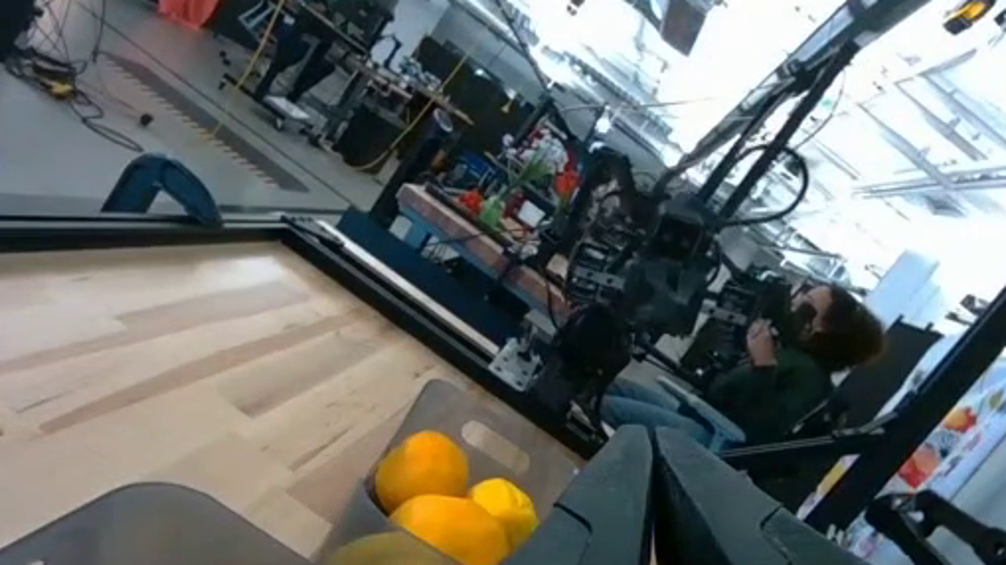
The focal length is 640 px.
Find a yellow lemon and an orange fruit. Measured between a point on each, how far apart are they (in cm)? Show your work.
Yellow lemon: pixel (510, 498), depth ≈ 45.4 cm
Orange fruit: pixel (423, 469), depth ≈ 41.7 cm
Gap in the image plane ≈ 5.9 cm
Depth gap = 45.4 - 41.7 = 3.7 cm
Distance = √(gap in the image plane² + depth gap²) = √(5.9² + 3.7²) = 7.0 cm
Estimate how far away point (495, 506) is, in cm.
44.1
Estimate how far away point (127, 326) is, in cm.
42.1
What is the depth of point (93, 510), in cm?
19.8
